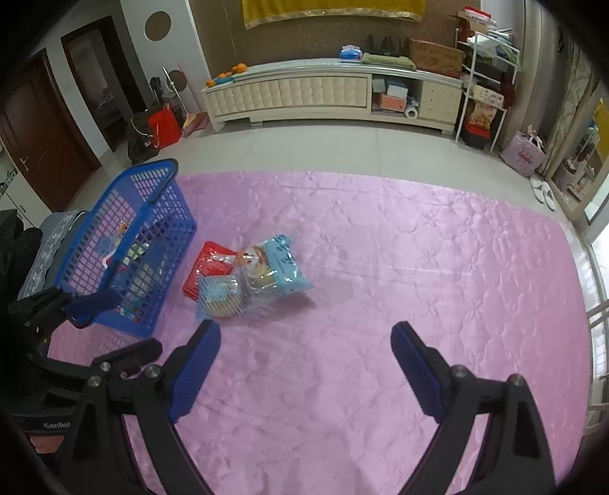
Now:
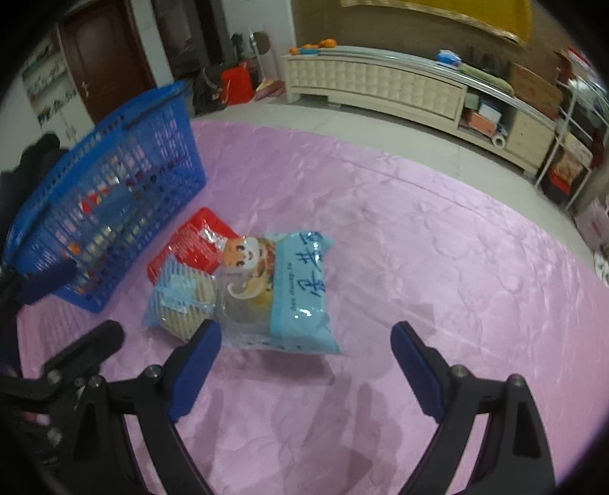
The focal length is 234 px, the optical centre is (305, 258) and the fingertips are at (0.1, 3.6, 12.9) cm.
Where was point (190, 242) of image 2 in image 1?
[207, 264]
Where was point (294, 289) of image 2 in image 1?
[280, 263]
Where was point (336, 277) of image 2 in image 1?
[299, 255]
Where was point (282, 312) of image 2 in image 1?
[279, 275]
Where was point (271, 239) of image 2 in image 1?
[260, 245]
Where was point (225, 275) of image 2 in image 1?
[243, 269]
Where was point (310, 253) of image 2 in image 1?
[282, 245]
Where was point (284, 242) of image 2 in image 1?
[267, 244]
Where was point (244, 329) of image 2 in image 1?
[264, 290]
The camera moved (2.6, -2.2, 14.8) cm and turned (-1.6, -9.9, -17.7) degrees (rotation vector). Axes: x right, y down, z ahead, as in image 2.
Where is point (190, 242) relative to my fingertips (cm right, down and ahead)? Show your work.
Same point in image 1: (207, 264)
Lens distortion: small
Corrected for the turn = (207, 264) rotated by (1.6, 9.9, 17.7) degrees = (255, 235)
Shift in x = 255 - 190 = 65 px
Pixels from centre = 255 - 305 = -50 px
Depth = (focal length * move right - pixels from centre * move ahead) / shift = (234 * 2.6 - (-50) * 14.8) / 65 = (608.4 - (-740)) / 65 = 1348.4 / 65 = 20.7 cm
Right of the camera: about -11.2 cm
Down from the camera: about -1.6 cm
From the fingertips = (right, down, depth) - fingertips = (-11.2, -1.6, 20.7) - (0.1, 3.6, 12.9) = (-11.3, -5.2, 7.8) cm
Between the fingers? no
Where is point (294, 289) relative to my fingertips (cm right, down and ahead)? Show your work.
Same point in image 1: (280, 263)
Lens distortion: small
Corrected for the turn = (280, 263) rotated by (1.6, 9.9, 17.7) degrees = (321, 255)
Shift in y = 255 - 289 = -34 px
Pixels from centre = 255 - 258 = -3 px
Depth = (focal length * move down - pixels from centre * move ahead) / shift = (234 * (-2.2) - (-3) * 14.8) / (-34) = (-514.8 - (-44.4)) / (-34) = -470.4 / (-34) = 13.8 cm
Right of the camera = (x - centre x) * depth / focal length = (294 - 305) * 13.8 / 234 = -0.6 cm
Down from the camera = (y - centre y) * depth / focal length = (289 - 258) * 13.8 / 234 = 1.8 cm
From the fingertips = (right, down, depth) - fingertips = (-0.6, 1.8, 13.8) - (0.1, 3.6, 12.9) = (-0.7, -1.8, 0.9) cm
Between the fingers? maybe
